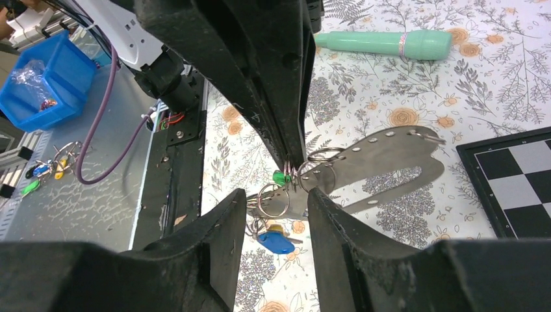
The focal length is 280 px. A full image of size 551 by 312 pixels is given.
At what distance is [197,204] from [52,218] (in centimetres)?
33.8

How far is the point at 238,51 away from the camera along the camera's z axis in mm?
112

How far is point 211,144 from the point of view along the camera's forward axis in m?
0.52

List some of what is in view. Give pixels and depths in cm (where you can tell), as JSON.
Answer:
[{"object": "thin metal plate", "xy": [380, 159]}, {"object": "yellow-gold key", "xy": [277, 229]}, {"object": "green key", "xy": [281, 177], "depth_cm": 17.7}, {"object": "blue bin", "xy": [39, 78], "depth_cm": 67.2}]

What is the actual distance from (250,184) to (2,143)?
238.4 cm

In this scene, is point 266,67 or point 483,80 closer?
point 266,67

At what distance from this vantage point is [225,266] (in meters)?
0.09

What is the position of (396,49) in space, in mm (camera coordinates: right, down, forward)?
(192, -179, 455)

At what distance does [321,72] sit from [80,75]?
0.66m

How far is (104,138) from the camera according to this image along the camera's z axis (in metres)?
0.64

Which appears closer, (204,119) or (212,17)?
(212,17)

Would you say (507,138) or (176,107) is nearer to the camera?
(507,138)

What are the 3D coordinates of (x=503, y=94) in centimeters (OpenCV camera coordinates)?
(31.0, -8.9, 38.2)

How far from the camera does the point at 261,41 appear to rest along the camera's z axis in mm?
104

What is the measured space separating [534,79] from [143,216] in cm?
62.4

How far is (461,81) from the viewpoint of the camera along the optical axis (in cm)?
41.3

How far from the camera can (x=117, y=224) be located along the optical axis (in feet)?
1.61

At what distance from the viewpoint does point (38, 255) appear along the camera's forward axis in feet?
0.11
